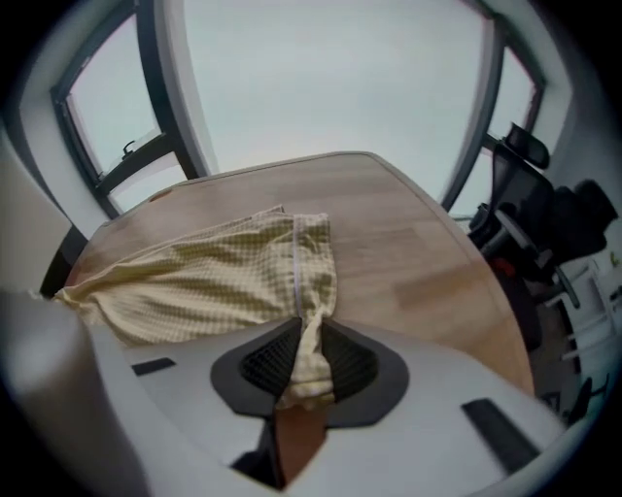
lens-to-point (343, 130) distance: 59 centimetres
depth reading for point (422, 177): 80 centimetres
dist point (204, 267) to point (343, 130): 78 centimetres
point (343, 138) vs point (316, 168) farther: Point (343, 138)
